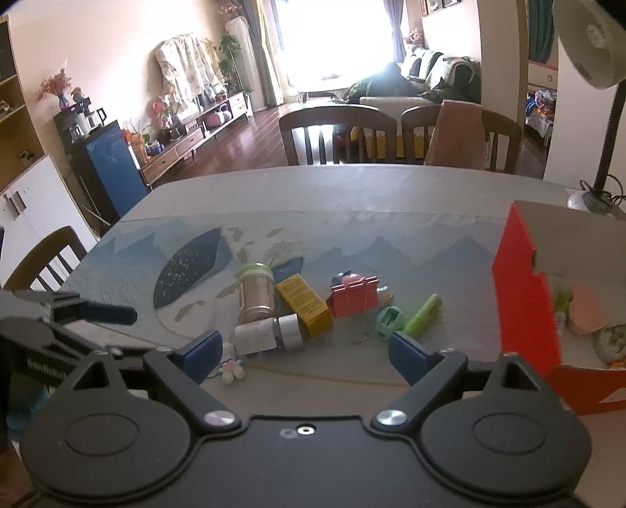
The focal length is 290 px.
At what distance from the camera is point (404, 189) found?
50.1cm

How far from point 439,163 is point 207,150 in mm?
3157

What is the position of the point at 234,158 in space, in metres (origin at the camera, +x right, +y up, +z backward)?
(-0.811, 1.198, -3.024)

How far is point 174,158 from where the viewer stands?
2666mm

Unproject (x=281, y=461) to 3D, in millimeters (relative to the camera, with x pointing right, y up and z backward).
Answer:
(-5, -36, -45)

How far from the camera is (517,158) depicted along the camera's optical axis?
78.5cm

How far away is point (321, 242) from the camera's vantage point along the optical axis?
0.430 meters

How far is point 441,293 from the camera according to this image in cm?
32.5

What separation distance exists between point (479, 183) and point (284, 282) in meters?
0.433

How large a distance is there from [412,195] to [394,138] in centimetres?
48.5

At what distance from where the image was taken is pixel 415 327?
28.3 cm

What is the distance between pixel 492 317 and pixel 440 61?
7.356ft

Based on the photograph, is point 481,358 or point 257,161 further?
point 257,161

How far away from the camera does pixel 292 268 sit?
40.1cm

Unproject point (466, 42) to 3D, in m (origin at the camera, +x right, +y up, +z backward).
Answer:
(1.163, 1.639, -1.418)

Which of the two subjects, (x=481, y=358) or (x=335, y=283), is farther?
(x=335, y=283)

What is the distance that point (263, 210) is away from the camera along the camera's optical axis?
52.6 centimetres

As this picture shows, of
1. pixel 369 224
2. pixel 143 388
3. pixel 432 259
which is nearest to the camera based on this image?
pixel 143 388

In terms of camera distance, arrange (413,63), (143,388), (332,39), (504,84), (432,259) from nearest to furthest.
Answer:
(143,388), (432,259), (504,84), (413,63), (332,39)

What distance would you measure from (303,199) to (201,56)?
3923 millimetres

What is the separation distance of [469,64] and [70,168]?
314.9cm

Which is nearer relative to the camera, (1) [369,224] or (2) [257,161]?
(1) [369,224]

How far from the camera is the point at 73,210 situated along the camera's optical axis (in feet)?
5.239
